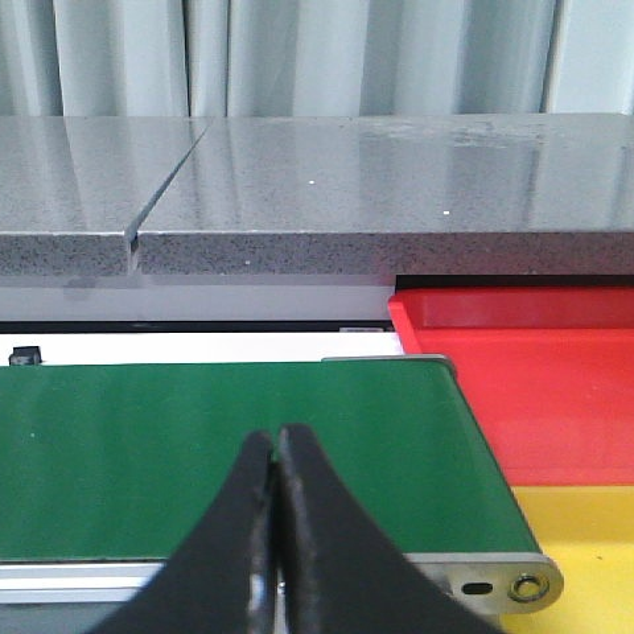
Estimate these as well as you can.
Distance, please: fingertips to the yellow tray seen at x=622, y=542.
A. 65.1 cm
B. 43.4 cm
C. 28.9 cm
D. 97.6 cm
C.
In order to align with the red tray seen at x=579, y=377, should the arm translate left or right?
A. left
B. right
B.
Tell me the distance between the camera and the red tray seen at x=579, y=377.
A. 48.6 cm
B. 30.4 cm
A.
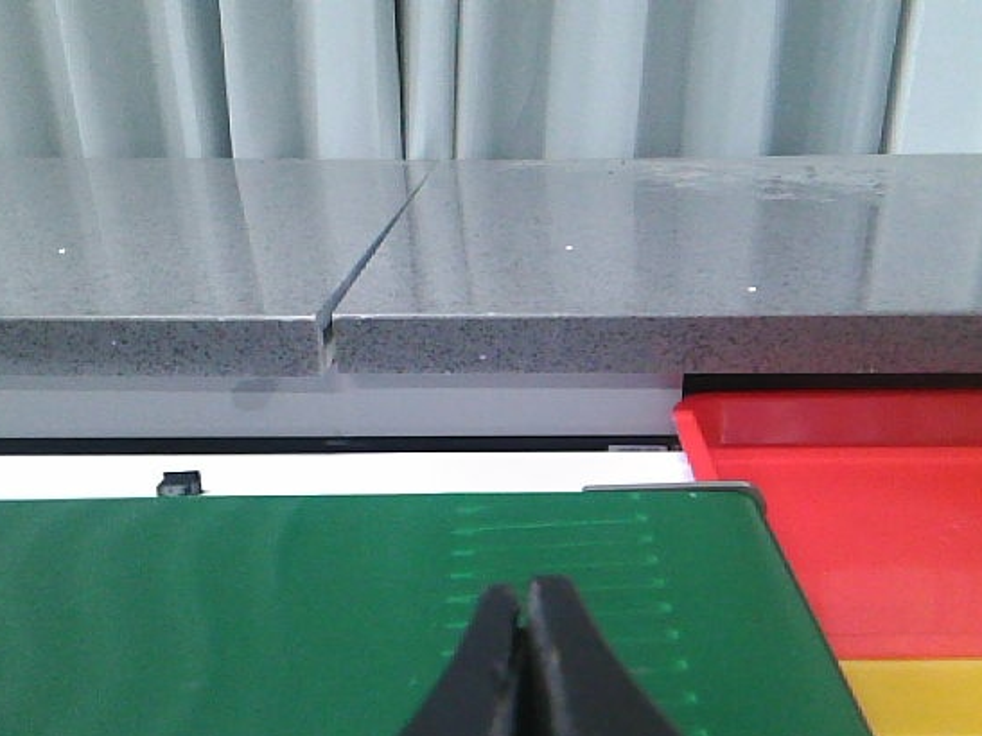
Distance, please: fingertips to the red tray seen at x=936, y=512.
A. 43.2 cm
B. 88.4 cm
A.
